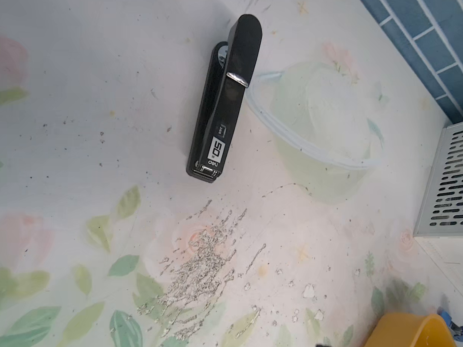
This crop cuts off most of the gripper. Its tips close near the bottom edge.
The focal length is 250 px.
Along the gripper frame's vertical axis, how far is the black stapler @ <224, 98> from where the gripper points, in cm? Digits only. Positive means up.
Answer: +6.2
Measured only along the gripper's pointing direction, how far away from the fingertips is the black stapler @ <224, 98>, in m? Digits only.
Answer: 0.191
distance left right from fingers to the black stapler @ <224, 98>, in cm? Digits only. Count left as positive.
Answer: +1.6
